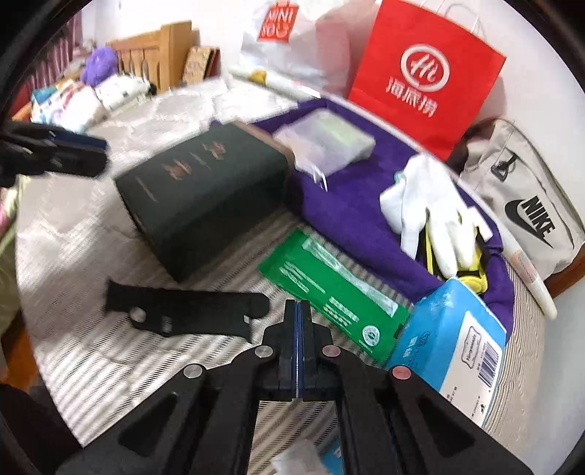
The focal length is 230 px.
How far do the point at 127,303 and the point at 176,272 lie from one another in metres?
0.056

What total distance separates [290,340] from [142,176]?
13.7 cm

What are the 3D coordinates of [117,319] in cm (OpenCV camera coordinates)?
(-13.8, 5.4, 12.5)

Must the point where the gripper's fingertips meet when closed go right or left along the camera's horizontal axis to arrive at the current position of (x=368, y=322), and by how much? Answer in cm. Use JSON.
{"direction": "right", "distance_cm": 5.6}

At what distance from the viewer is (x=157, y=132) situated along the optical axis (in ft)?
0.801

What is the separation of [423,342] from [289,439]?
0.111m

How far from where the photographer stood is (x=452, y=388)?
0.299 feet

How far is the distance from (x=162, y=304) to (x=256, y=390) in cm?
11.6

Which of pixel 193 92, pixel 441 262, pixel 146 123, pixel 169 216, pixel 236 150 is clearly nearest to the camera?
pixel 169 216

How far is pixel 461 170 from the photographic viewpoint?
340 mm

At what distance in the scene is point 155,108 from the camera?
28.0cm

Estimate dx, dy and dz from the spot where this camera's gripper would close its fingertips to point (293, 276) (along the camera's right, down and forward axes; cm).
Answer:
(-0.4, -1.5, 4.6)

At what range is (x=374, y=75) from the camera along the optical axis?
0.299 m

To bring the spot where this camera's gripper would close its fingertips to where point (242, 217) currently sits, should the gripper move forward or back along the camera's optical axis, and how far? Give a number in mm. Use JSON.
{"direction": "forward", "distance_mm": 28}

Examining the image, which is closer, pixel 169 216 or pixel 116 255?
pixel 169 216

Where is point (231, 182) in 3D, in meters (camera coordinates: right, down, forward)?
(-0.041, -0.042, 0.133)

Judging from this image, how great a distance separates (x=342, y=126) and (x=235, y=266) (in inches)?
8.50

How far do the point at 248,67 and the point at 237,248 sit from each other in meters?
0.425

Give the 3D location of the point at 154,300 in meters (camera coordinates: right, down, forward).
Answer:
(-0.107, 0.039, 0.140)

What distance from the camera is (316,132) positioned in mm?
250

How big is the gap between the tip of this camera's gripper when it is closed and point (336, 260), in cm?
7.5

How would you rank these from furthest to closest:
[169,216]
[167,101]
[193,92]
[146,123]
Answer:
1. [193,92]
2. [167,101]
3. [146,123]
4. [169,216]

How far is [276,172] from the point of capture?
0.155 meters

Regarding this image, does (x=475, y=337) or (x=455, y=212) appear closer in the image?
(x=475, y=337)

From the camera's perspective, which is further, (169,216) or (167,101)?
(167,101)

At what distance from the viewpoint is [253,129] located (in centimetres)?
16.9

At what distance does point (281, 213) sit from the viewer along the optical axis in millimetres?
206
